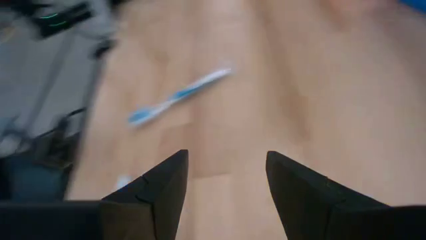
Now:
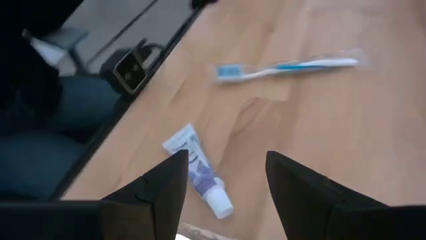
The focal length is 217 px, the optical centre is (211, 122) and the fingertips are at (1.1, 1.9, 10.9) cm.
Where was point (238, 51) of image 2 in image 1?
[144, 92]
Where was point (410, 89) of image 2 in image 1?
[266, 82]
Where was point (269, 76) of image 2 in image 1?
[172, 106]
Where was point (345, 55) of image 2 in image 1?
[220, 67]
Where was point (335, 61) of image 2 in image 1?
[215, 74]
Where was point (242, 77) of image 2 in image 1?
[153, 115]
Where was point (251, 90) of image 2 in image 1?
[162, 123]
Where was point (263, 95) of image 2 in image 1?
[172, 123]
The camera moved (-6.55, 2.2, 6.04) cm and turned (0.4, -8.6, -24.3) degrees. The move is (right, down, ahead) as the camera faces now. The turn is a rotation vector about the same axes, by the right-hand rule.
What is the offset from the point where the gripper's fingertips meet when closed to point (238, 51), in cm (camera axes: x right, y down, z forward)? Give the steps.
In image 1: (144, 92)
Lens distortion: small
Without the rotation = (144, 92) rotated by (-0.4, 8.6, 24.3) degrees = (195, 77)
Parallax in x = 195 - 238 = -43 px
Pixels from centre = 195 - 211 = -16 px
Depth = (focal length · move right - pixels from centre · move ahead) / parallax = (217 · (-6.55) - (-16) · 6.04) / (-43) = (-1421.35 - (-96.64)) / (-43) = -1324.71 / (-43) = 30.8 cm
Right of the camera = (x - centre x) · depth / focal length = (238 - 211) · 30.8 / 217 = 3.8 cm
Down from the camera = (y - centre y) · depth / focal length = (51 - 122) · 30.8 / 217 = -10.1 cm
From the fingertips = (right, down, depth) - fingertips = (3.8, -10.1, 30.8) - (1.1, 1.9, 10.9) = (2.7, -12.0, 19.9) cm
Would the fingertips close on that exact spot? no
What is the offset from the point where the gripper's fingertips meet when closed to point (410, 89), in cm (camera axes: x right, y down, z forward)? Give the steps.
In image 1: (266, 82)
Lens distortion: small
Without the rotation = (266, 82) rotated by (-0.4, 8.6, 24.3) degrees = (314, 116)
Parallax in x = 314 - 410 = -96 px
Pixels from centre = 314 - 211 = 103 px
Depth = (focal length · move right - pixels from centre · move ahead) / parallax = (217 · (-6.55) - 103 · 6.04) / (-96) = (-1421.35 - 622.12) / (-96) = -2043.47 / (-96) = 21.3 cm
Right of the camera ≈ 19.8 cm
Down from the camera ≈ -3.2 cm
From the fingertips = (right, down, depth) - fingertips = (19.8, -3.2, 21.3) - (1.1, 1.9, 10.9) = (18.7, -5.1, 10.4) cm
Would the fingertips close on that exact spot? no
